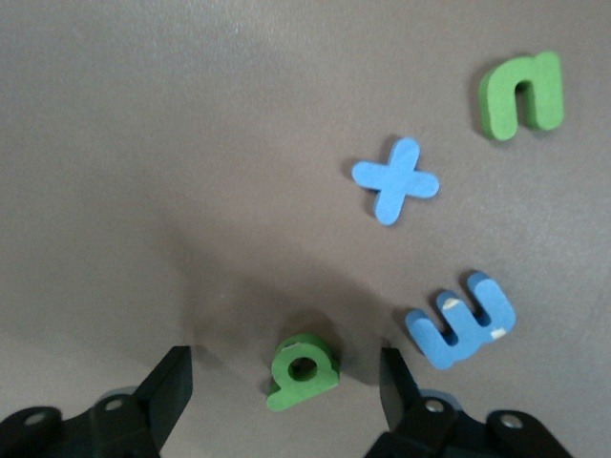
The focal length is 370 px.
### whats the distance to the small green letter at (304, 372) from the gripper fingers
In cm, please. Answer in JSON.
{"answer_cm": 1.7}

